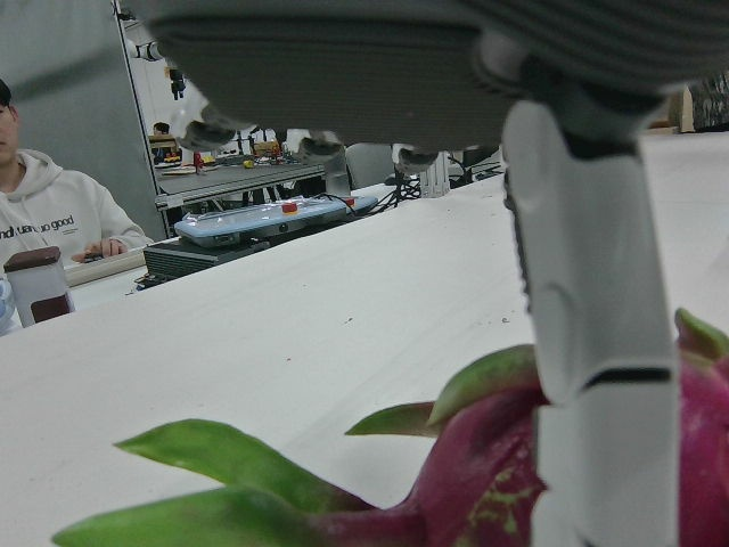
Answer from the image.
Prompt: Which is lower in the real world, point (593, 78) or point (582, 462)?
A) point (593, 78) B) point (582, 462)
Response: B) point (582, 462)

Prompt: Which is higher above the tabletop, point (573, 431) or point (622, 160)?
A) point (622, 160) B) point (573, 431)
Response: A) point (622, 160)

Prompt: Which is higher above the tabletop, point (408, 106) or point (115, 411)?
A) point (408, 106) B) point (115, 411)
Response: A) point (408, 106)

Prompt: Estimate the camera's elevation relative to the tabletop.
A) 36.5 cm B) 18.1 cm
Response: B) 18.1 cm

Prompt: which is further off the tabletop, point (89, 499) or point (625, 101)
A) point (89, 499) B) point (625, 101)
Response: B) point (625, 101)

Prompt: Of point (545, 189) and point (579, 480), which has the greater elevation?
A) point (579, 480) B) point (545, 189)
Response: B) point (545, 189)

